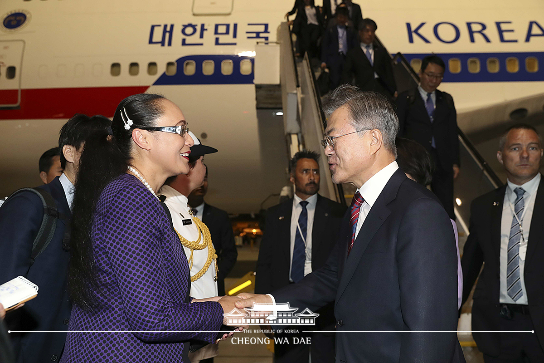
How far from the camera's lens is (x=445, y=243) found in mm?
1353

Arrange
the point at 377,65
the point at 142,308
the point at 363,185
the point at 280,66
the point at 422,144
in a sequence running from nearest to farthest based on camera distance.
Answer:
the point at 142,308 < the point at 363,185 < the point at 422,144 < the point at 377,65 < the point at 280,66

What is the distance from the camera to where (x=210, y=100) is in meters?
7.55

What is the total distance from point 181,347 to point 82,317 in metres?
0.32

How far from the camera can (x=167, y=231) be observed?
1.38m

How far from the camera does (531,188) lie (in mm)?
2533

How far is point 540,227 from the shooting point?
2.36 metres

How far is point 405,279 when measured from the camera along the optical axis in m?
1.34

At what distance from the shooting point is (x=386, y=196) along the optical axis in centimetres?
152

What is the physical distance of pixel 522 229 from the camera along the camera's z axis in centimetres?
246

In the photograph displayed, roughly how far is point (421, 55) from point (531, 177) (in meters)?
5.59

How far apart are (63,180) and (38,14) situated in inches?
296

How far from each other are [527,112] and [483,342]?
6294 millimetres

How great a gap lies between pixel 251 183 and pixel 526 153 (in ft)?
19.6

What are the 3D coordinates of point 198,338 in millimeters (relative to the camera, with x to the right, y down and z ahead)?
(-224, 479, 1372)

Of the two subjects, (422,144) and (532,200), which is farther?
(422,144)

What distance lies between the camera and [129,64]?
25.2ft

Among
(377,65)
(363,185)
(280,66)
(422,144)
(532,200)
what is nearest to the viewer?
(363,185)

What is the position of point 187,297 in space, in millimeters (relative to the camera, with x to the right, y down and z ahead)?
(-279, 382, 1473)

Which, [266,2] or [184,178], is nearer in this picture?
[184,178]

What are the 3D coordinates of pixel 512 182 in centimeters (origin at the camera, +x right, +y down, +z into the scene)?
(139, 0, 259)

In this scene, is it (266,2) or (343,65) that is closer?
(343,65)

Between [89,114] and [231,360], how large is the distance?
568cm
